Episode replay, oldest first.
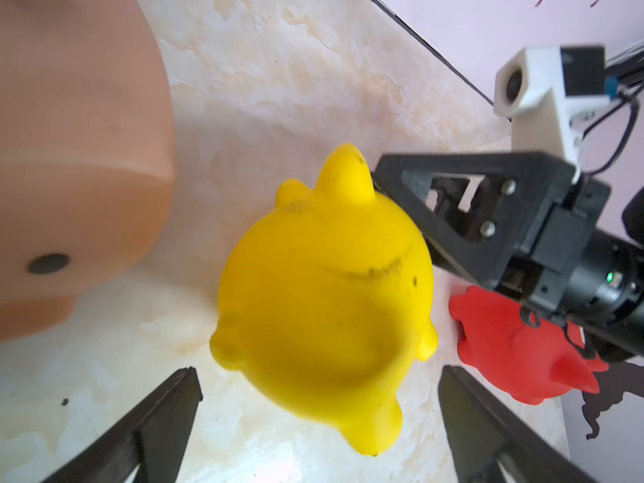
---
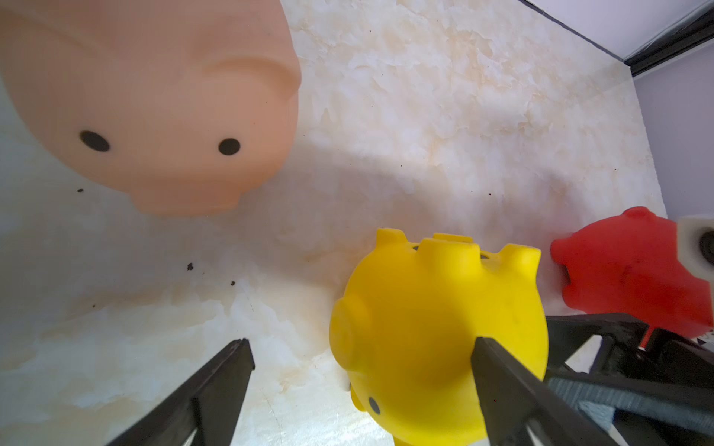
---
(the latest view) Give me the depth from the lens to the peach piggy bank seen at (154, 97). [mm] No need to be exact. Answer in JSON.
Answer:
{"estimate_mm": 78}
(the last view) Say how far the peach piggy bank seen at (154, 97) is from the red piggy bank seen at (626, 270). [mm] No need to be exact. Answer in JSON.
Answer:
{"estimate_mm": 349}
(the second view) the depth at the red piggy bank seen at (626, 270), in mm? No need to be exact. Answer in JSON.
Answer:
{"estimate_mm": 225}
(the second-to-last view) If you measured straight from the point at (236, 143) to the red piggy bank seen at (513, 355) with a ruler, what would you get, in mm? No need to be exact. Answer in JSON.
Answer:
{"estimate_mm": 301}
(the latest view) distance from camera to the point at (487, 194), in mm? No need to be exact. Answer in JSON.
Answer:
{"estimate_mm": 264}
